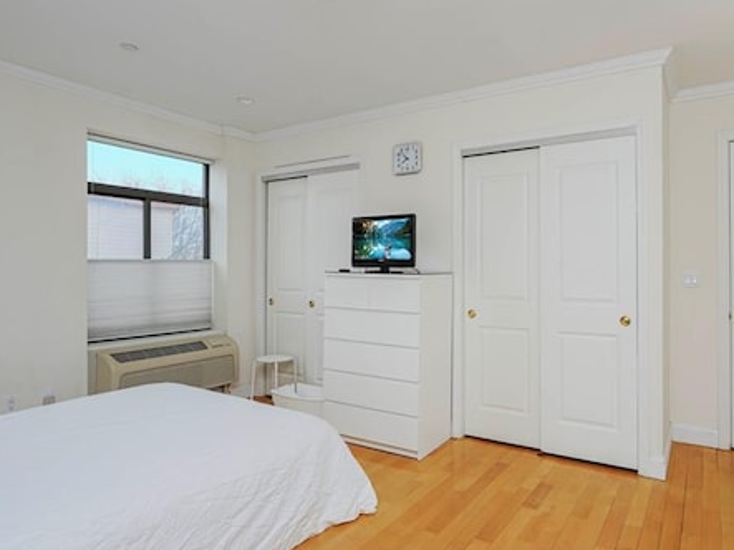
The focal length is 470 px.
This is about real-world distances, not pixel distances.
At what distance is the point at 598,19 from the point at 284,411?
260cm

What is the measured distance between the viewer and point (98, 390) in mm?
3836

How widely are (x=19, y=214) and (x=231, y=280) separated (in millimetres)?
1657

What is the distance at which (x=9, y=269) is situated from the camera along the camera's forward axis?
3410mm

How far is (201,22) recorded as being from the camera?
262 centimetres

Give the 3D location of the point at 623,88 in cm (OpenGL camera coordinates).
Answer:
(160, 116, -271)

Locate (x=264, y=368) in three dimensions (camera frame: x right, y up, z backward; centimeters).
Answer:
(-97, -91, -487)

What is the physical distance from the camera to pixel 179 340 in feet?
14.0

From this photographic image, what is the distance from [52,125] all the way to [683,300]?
4644mm

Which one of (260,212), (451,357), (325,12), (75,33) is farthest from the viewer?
(260,212)

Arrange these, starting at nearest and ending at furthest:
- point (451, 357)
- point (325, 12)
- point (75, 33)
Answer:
point (325, 12), point (75, 33), point (451, 357)

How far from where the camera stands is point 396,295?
3241 mm

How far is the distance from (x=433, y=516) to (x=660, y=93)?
107 inches

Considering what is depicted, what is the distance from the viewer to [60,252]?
3642mm

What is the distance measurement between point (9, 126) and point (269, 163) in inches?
76.0

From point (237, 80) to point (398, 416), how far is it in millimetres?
2596

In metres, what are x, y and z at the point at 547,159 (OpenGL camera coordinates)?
(1.25, 0.79, -3.07)

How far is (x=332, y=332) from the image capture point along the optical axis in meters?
3.60

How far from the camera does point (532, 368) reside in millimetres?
3216

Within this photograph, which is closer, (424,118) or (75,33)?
(75,33)

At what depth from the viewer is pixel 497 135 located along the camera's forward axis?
323 cm

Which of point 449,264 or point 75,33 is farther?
point 449,264
